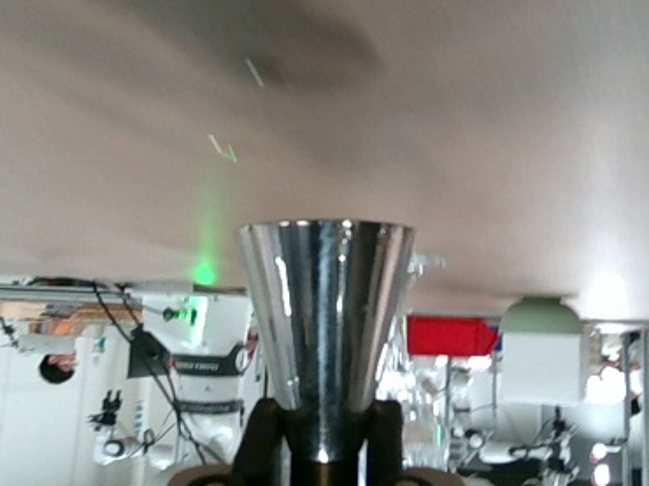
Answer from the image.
How far does the spot at (272, 13) sit from the small metal cup at (325, 325) in inches? Reply in plain English.
Looks like 2 inches.
Depth of the small metal cup at (325, 325) from the viewer in inches? Reply in plain English.
Maybe 5 inches.
The spot at (492, 127) is how far from the spot at (106, 139) in inches? Reply in plain English.
approx 5 inches
What's the camera's distance to the spot at (272, 13) in inches? Reply in plain English.
The depth is 5 inches.
From where the camera is, is the spot at (514, 69) the more distant one compared to the spot at (492, 127)?
No.
When you look at this photo, can you tell me which of the two, the spot at (627, 172) or the spot at (400, 60), is positioned farther away from the camera that took it? Reply in plain English.
The spot at (627, 172) lies farther out.
What's the distance from my viewpoint to the spot at (11, 167) in inches? Reply in plain English.
The camera is 11 inches from the spot at (11, 167).
